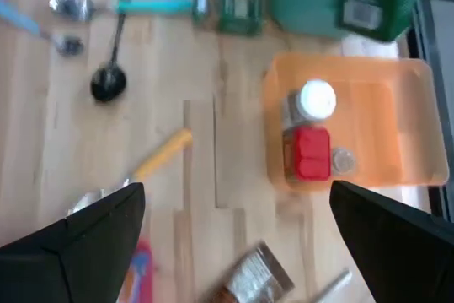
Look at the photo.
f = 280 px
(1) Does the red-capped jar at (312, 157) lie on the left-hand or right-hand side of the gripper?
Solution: Right
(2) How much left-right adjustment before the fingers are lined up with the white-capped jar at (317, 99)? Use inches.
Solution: Right: 4.0 inches
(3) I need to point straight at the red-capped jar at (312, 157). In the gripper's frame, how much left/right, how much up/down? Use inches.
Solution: Right: 4.0 inches, then down: 2.7 inches
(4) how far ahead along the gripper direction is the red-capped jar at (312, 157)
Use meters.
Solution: 0.209 meters
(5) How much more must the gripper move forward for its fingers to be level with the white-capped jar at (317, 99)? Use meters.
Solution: 0.218 meters
